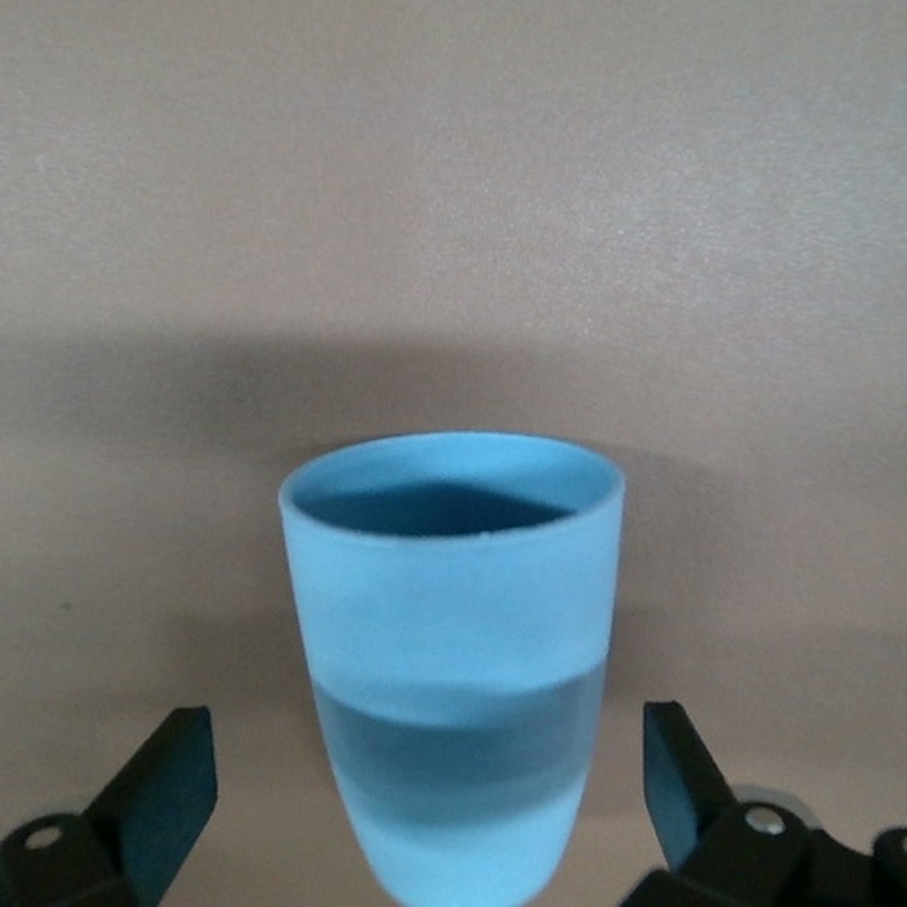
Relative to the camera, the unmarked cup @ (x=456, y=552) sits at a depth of 16 centimeters.
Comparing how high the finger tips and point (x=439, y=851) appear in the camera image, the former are higher.
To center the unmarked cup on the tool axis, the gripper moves 1 centimeter right and 4 centimeters up.
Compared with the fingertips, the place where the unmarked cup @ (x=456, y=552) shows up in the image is higher.
